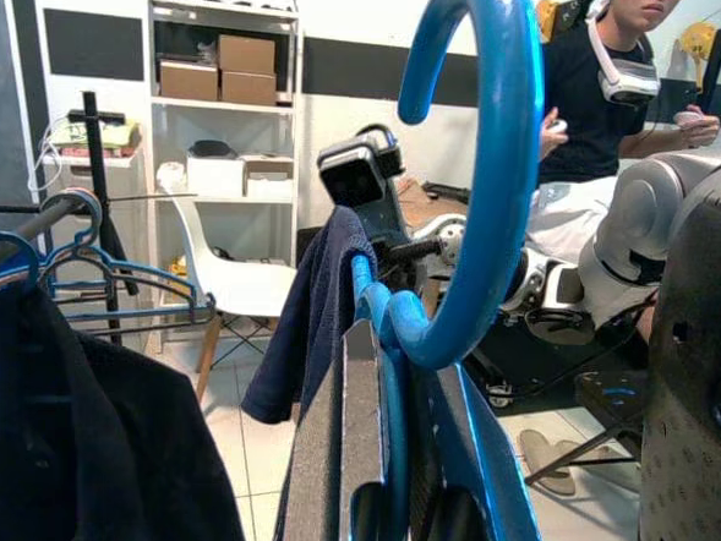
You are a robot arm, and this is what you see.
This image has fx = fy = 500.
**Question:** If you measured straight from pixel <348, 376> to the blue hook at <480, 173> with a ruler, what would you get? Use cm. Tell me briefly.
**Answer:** About 3.8 cm apart.

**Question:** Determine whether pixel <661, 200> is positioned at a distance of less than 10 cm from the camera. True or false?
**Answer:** false

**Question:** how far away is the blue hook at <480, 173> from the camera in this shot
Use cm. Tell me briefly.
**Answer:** Approximately 5.8 cm.

